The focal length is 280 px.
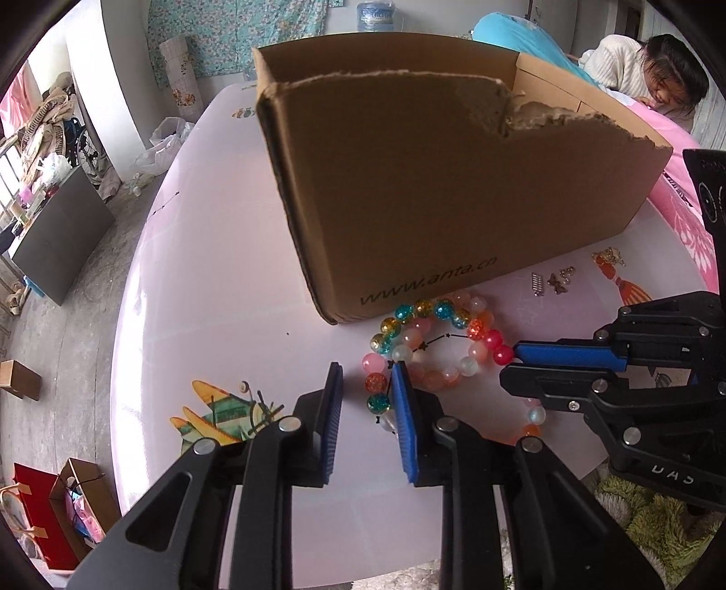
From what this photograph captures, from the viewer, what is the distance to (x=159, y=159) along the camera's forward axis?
3.439 feet

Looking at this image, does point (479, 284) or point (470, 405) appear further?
point (479, 284)

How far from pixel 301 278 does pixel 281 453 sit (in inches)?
4.40

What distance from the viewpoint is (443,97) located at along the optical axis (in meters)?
0.06

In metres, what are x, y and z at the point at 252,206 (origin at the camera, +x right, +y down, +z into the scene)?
(-0.085, -0.077, 0.193)

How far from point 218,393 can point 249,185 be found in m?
0.17

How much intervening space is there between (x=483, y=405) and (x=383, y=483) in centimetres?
6.0

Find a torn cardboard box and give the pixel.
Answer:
(431,182)

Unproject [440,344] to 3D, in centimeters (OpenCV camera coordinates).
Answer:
(4.0, 2.0, 14.0)

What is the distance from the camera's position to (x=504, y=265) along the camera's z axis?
5.84 inches

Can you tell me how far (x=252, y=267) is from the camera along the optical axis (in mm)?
165

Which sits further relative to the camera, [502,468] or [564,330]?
[564,330]

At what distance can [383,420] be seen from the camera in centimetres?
12.1

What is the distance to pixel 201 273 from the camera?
6.43 inches

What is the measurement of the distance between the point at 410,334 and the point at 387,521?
9.1 cm

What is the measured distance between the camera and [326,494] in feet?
0.34

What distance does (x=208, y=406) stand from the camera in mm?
122

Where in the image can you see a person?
(649, 76)

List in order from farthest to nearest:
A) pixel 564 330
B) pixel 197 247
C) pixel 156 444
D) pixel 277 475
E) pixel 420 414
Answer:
1. pixel 197 247
2. pixel 564 330
3. pixel 156 444
4. pixel 420 414
5. pixel 277 475
